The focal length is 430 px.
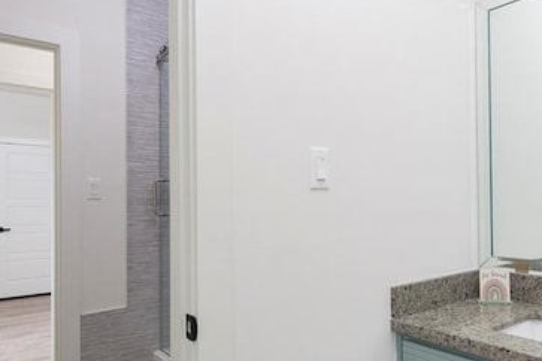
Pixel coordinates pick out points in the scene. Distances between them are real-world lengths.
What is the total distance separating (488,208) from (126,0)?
2.22m

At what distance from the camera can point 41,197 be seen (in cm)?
583

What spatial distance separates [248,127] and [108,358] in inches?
74.3

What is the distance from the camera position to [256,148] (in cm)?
106

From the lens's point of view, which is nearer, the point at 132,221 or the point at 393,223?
the point at 393,223

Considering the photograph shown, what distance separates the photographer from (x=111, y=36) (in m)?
2.47

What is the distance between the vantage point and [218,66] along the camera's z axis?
101cm

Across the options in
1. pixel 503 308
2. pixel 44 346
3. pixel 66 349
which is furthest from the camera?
pixel 44 346

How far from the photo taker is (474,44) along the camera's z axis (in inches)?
64.7

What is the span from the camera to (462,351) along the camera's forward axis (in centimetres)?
112

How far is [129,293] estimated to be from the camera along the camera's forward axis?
245 centimetres

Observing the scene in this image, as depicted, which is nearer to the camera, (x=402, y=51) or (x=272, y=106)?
(x=272, y=106)

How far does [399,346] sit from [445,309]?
23 cm

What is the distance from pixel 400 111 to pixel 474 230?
60 cm

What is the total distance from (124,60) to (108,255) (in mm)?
1101

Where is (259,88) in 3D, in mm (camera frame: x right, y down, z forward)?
(-26, -226, 1076)

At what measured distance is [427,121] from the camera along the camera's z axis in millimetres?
1444

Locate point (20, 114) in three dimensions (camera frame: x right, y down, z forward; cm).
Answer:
(-322, -84, 580)

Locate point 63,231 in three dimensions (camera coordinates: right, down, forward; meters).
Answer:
(-1.06, 0.27, 2.26)

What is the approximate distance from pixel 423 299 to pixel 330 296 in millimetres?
409

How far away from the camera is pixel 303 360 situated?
3.63 ft

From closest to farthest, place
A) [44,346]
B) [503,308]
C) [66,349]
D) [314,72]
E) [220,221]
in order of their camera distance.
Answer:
[220,221] → [314,72] → [503,308] → [66,349] → [44,346]

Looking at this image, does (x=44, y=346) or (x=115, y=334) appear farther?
(x=44, y=346)
